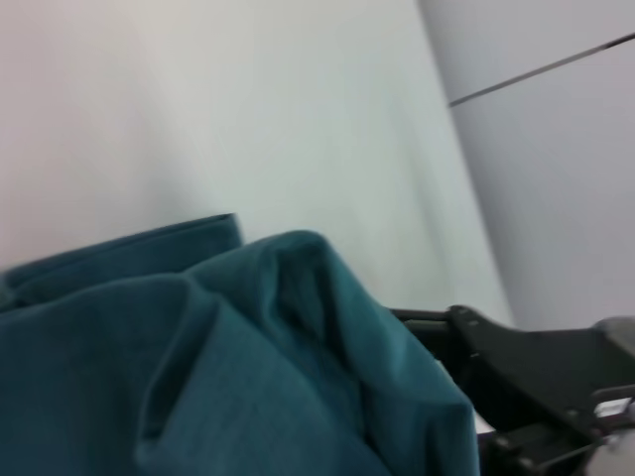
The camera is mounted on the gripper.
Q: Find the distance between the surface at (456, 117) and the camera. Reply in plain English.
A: It's roughly 69.4 cm from the lens.
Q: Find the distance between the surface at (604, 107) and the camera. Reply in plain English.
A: It's roughly 61.6 cm from the lens.
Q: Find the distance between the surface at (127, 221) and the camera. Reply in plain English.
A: It's roughly 28.2 cm from the lens.
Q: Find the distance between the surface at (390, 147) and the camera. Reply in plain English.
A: It's roughly 53.2 cm from the lens.
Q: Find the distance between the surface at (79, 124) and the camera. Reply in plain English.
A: It's roughly 27.3 cm from the lens.
